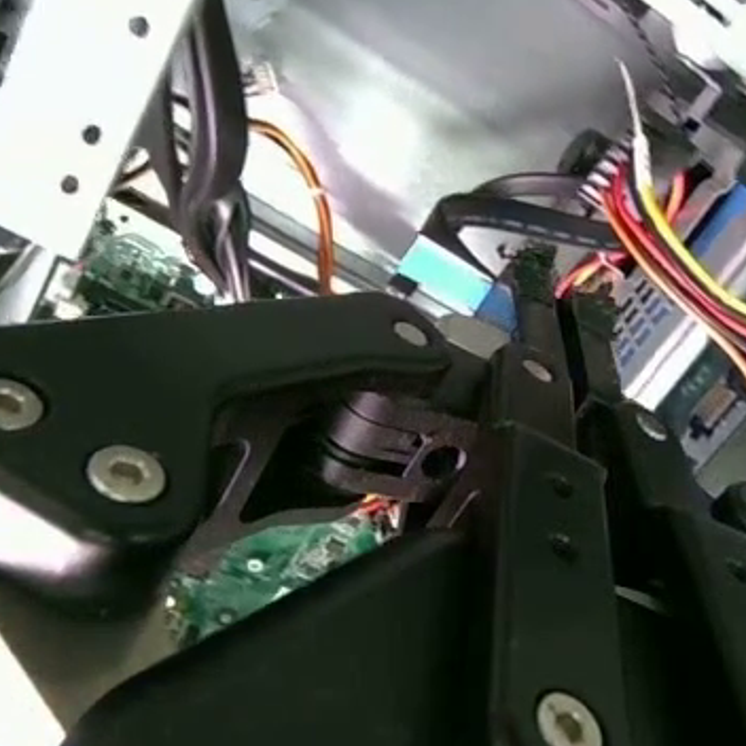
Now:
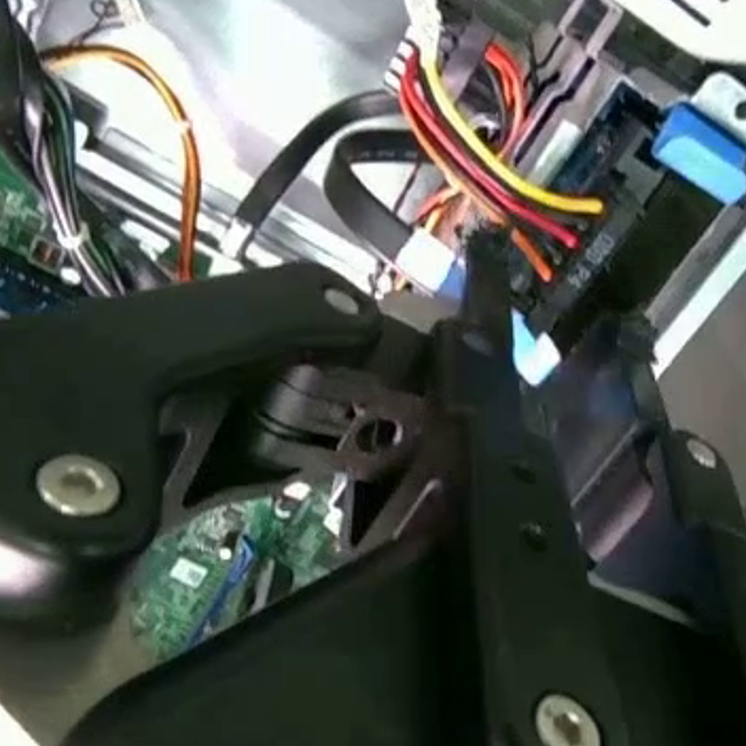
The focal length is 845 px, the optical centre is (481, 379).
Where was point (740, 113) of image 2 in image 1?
out of view
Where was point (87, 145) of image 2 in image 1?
hidden
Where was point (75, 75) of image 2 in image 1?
hidden
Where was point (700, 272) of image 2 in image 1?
out of view
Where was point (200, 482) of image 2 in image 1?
on the gripper
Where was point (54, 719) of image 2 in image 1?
on the gripper
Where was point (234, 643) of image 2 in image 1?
on the gripper
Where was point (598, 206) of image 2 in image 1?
out of view
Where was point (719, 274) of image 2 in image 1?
out of view
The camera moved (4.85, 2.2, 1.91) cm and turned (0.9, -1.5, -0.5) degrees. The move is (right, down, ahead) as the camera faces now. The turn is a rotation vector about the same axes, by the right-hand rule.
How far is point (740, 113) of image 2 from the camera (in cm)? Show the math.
Match in image 1: out of view, so can't triangulate
Depth by eye ≈ 14.2 cm
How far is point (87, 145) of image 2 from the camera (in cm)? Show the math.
Match in image 1: hidden, so can't triangulate
Depth by eye ≈ 28.9 cm
